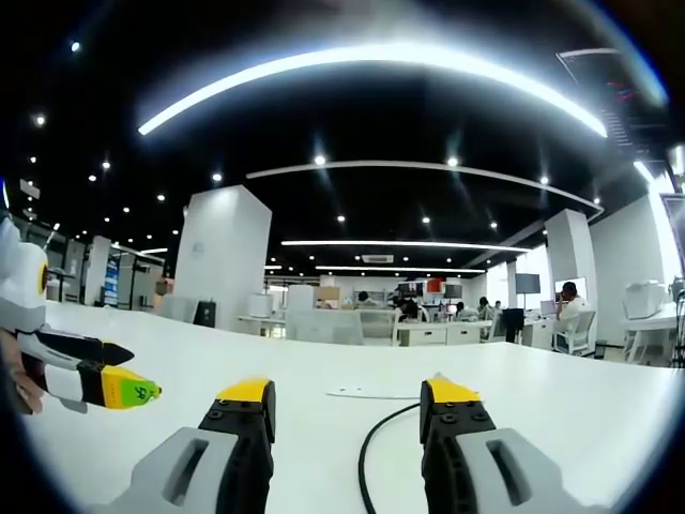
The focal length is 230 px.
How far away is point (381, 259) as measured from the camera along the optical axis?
17.198ft

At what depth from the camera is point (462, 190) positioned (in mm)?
3312

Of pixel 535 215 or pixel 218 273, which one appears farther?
pixel 535 215

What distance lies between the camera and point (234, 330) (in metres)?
2.707

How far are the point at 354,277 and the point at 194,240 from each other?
3.739 m

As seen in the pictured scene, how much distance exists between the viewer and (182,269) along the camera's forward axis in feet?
8.574

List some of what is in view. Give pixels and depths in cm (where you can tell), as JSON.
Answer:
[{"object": "flat white strip", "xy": [368, 392], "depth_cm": 40.0}, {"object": "black cable", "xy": [369, 436]}]

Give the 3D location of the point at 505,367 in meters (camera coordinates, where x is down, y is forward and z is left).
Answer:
(0.267, 0.477, -0.449)

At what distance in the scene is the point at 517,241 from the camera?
4594 millimetres

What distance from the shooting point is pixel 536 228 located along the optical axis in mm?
3793

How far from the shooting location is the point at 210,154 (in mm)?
2557

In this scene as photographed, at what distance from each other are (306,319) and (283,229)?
4.412m

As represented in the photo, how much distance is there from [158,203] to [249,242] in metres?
2.958

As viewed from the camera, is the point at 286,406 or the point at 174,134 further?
the point at 174,134

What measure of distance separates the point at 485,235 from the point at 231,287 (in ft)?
17.695

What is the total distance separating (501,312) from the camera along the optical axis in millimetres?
1939

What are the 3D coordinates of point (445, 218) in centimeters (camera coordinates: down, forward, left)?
(-111.8, 432.0, -209.6)

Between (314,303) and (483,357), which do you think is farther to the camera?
(314,303)
